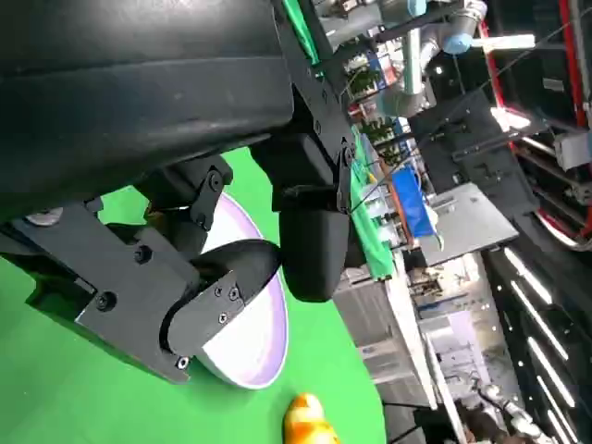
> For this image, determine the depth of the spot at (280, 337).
Roughly 0.395 m.
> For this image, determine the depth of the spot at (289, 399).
Roughly 0.408 m.
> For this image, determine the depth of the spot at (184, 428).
Roughly 0.254 m.
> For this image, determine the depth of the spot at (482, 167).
Roughly 2.323 m.
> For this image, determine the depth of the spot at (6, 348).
Roughly 0.171 m.
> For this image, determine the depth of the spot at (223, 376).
Roughly 0.274 m.
